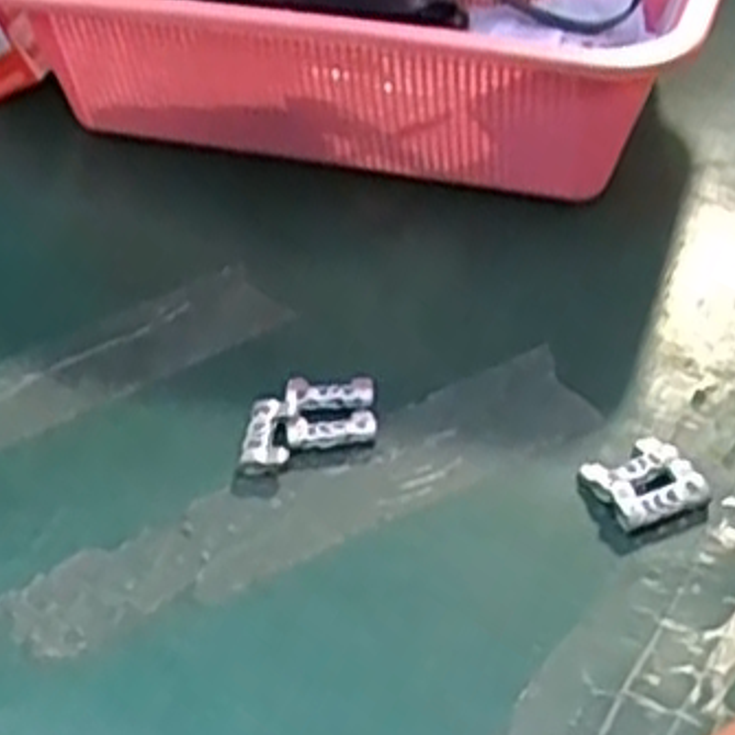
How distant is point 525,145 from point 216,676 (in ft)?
0.826

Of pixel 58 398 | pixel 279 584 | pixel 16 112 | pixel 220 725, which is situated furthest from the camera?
pixel 16 112

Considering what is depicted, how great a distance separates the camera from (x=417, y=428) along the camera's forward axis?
417mm

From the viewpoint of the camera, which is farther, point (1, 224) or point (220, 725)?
point (1, 224)

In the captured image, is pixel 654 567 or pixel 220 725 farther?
pixel 654 567

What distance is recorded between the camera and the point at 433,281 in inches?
18.89

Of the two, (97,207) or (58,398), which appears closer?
(58,398)

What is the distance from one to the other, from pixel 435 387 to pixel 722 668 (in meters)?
0.143

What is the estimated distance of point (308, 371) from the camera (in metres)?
0.440

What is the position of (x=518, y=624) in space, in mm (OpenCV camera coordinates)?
(44, 74, 356)

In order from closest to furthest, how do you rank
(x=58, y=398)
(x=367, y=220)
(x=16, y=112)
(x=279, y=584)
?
(x=279, y=584)
(x=58, y=398)
(x=367, y=220)
(x=16, y=112)

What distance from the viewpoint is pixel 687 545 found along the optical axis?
0.378 meters

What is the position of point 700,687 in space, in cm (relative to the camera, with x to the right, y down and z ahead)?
(9.0, 8.7, 33.5)

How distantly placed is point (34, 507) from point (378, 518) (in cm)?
11.0

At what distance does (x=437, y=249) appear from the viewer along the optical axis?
49.7 cm

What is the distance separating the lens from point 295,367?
441 mm

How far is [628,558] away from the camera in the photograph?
0.376 meters

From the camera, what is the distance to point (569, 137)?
0.483m

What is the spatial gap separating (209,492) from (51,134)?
253 mm

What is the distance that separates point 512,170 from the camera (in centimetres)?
50.9

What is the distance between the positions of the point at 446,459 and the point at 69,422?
0.129m

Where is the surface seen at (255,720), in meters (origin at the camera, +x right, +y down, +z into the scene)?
(-0.030, 0.095, 0.330)

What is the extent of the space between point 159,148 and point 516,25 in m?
0.173
